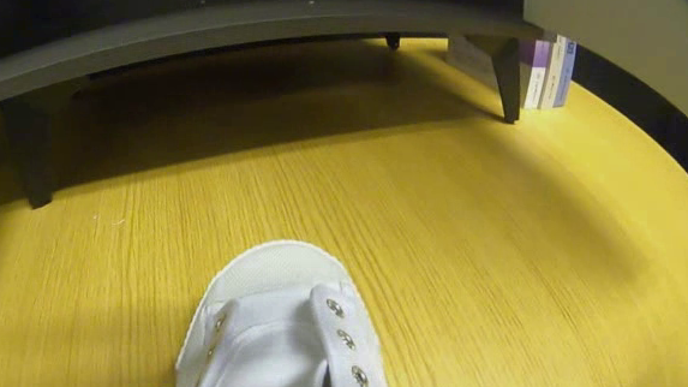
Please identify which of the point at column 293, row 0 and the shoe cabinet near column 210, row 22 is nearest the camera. the shoe cabinet near column 210, row 22
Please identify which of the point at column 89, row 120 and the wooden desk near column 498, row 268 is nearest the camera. the wooden desk near column 498, row 268
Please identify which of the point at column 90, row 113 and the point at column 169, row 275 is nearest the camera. the point at column 169, row 275
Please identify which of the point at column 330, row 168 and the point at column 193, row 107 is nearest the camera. the point at column 330, row 168
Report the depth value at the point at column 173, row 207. 24.7 centimetres
